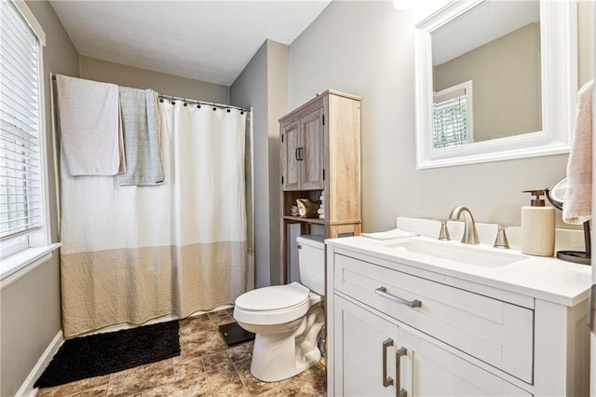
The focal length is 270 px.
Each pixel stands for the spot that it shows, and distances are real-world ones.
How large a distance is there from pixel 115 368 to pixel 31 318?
1.82 ft

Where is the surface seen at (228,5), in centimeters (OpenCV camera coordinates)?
(-50, -139, 198)

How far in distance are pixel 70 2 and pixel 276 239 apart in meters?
2.28

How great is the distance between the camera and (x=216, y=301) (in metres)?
2.60

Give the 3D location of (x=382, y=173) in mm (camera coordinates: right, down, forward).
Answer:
(486, -142, 1586)

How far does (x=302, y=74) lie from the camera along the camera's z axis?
2.33m

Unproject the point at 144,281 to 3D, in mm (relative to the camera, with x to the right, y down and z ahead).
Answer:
(-1308, 712, 2348)

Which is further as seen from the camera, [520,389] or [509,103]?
[509,103]

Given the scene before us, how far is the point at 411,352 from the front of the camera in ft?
2.92

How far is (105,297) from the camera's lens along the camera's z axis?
2.21 m

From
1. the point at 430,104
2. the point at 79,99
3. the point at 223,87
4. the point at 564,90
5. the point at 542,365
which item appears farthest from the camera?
the point at 223,87

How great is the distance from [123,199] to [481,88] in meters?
2.52

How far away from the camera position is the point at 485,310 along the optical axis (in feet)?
2.28

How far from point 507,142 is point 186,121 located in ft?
7.73

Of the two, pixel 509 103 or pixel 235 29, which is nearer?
pixel 509 103

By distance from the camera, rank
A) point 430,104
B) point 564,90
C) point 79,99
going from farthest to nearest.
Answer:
point 79,99
point 430,104
point 564,90

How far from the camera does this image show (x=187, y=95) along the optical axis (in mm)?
3170

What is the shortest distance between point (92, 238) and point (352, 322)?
2.12 metres

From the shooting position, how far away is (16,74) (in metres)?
1.52

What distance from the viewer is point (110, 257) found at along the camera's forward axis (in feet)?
7.32

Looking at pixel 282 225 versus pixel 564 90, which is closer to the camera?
pixel 564 90

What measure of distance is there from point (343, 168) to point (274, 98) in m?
1.19

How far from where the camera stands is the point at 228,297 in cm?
265
